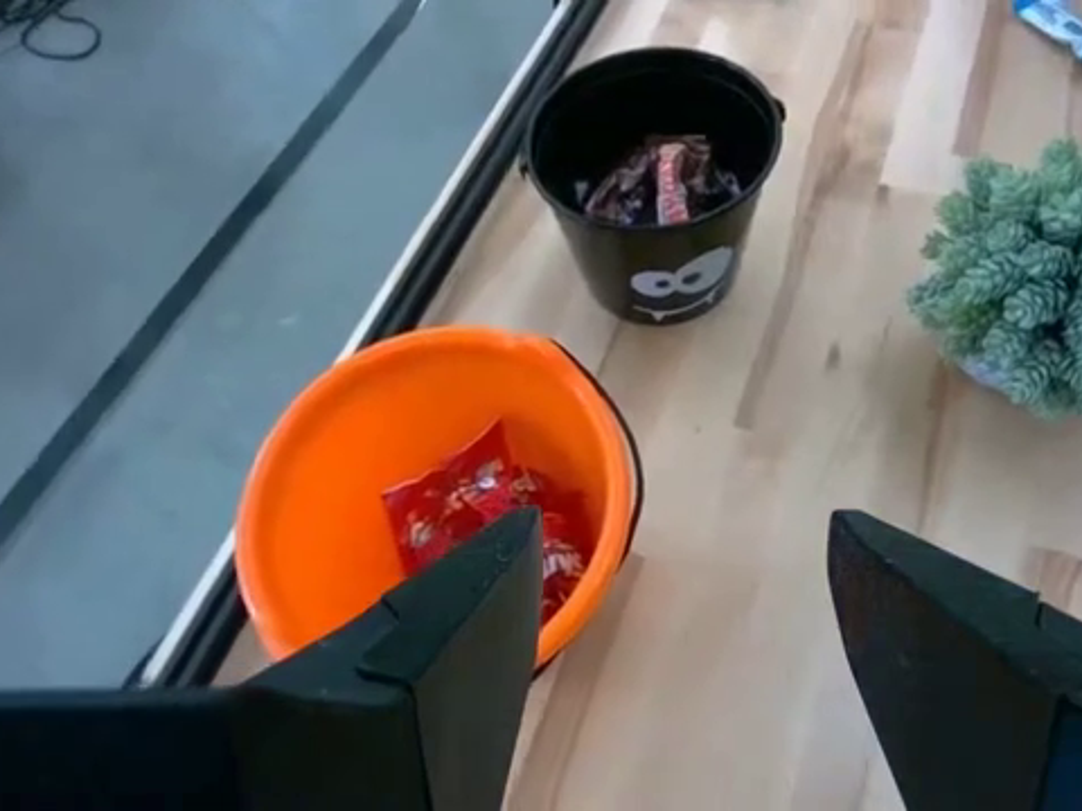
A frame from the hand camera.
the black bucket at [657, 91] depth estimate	46.5cm.
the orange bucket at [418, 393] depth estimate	36.4cm.
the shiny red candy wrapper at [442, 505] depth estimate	38.2cm.
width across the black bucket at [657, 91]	14.1cm.
